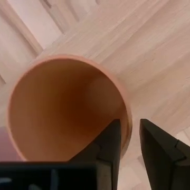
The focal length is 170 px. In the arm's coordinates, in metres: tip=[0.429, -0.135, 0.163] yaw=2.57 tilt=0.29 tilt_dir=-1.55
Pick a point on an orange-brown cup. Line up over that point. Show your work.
Orange-brown cup: at (67, 107)
Going straight down, the gripper lands at: (140, 100)
Error right in the image: about -0.072 m
Error up in the image: about -0.001 m
Image right, in the arm's axes = (cos(yaw), sin(yaw)) = (cos(2.57), sin(2.57)) = (-0.841, 0.541)
Image up, in the arm's axes = (-sin(yaw), cos(yaw)) = (-0.541, -0.841)
Move = error right * image right + error up * image up = -0.072 * (-0.841, 0.541) + (-0.001) * (-0.541, -0.841) = (0.061, -0.038) m
New position = tip + move = (0.429, -0.135) + (0.061, -0.038) = (0.490, -0.173) m
Length of the move = sqrt(0.061^2 + (-0.038)^2) = 0.072 m
Lined up already (within 0.02 m)? 0.072 >= 0.02, so no
